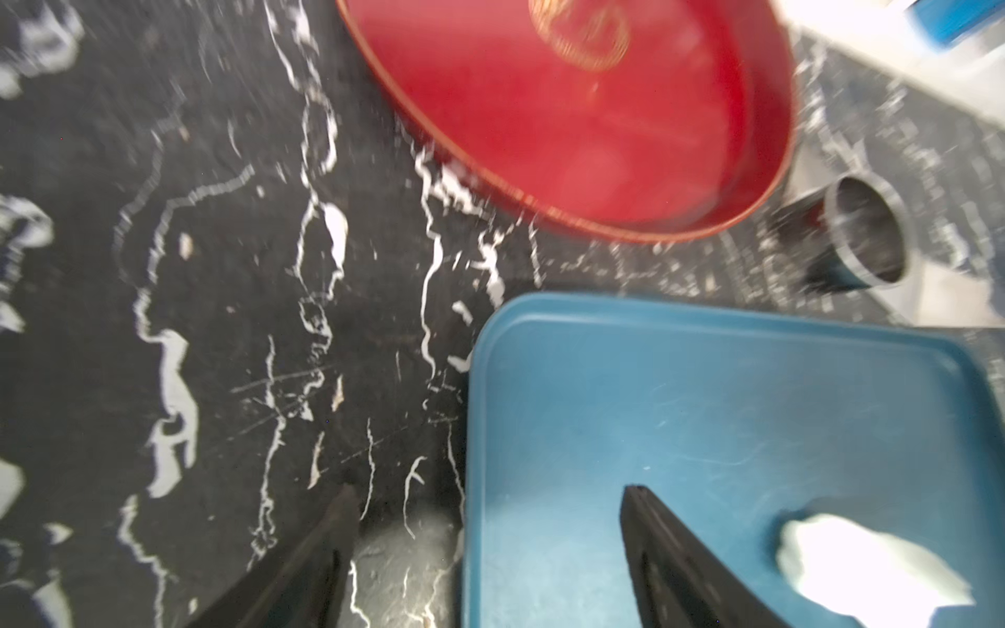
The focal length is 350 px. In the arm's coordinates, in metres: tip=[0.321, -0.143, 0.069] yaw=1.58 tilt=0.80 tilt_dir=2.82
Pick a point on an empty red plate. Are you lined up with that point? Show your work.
Empty red plate: at (597, 136)
Spot straight below the gripper: (450, 474)
Gap right in the image ≈ 0.081 m
Gap up in the image ≈ 0.169 m
Image right, in the arm's axes = (cos(yaw), sin(yaw)) = (cos(1.58), sin(1.58)) = (-0.009, 1.000)
Image up, in the arm's axes = (-sin(yaw), cos(yaw)) = (-1.000, -0.009)
Move = gap right × image right + gap up × image up = 0.081 × (-0.009, 1.000) + 0.169 × (-1.000, -0.009) = (-0.170, 0.079) m
New position = tip + move = (0.321, -0.143) + (-0.170, 0.079) = (0.151, -0.064) m
Distance to move = √((-0.170)² + 0.079²) = 0.187 m
Lined up (within 0.02 m)? 0.187 ≥ 0.02, so no
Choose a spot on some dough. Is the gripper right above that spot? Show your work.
Dough: at (859, 566)
Spot straight below the gripper: (450, 474)
Gap right in the image ≈ 0.197 m
Gap up in the image ≈ -0.044 m
Image right, in the arm's axes = (cos(yaw), sin(yaw)) = (cos(1.58), sin(1.58)) = (-0.009, 1.000)
Image up, in the arm's axes = (-sin(yaw), cos(yaw)) = (-1.000, -0.009)
Move = gap right × image right + gap up × image up = 0.197 × (-0.009, 1.000) + (-0.044) × (-1.000, -0.009) = (0.042, 0.197) m
New position = tip + move = (0.321, -0.143) + (0.042, 0.197) = (0.363, 0.054) m
Distance to move = √(0.042² + 0.197²) = 0.201 m
Lined up (within 0.02 m)? 0.201 ≥ 0.02, so no
